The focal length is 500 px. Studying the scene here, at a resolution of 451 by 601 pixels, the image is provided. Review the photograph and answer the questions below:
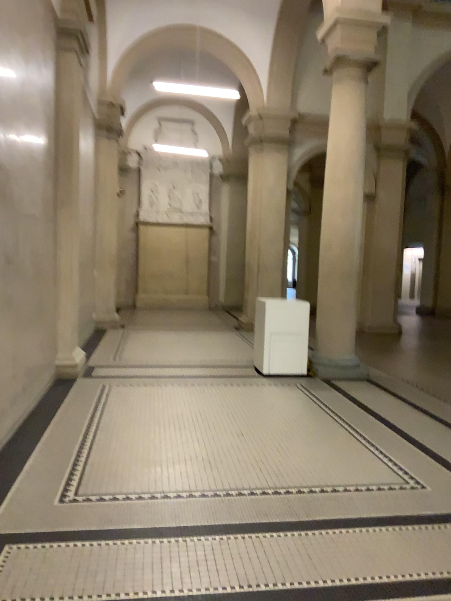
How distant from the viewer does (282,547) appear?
261cm

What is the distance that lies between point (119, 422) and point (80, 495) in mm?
1336

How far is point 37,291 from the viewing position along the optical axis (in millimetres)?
4844

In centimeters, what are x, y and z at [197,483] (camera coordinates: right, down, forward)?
(-19, 123, 331)

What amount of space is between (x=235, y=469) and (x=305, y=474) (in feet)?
1.64

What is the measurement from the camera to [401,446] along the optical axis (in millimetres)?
4105

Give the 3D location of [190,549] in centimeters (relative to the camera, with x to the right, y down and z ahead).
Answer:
(-19, 129, 257)

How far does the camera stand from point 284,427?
4.47 metres

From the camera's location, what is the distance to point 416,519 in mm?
2938

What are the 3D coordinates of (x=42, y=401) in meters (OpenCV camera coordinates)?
(-1.83, 1.02, 4.96)

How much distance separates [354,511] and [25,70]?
4.04 m

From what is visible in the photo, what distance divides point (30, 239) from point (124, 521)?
9.06 feet

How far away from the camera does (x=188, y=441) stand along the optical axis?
4.06 metres

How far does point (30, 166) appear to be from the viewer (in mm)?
4312

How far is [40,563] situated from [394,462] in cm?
257

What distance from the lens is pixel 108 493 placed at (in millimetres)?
3143

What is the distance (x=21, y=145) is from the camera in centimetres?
410
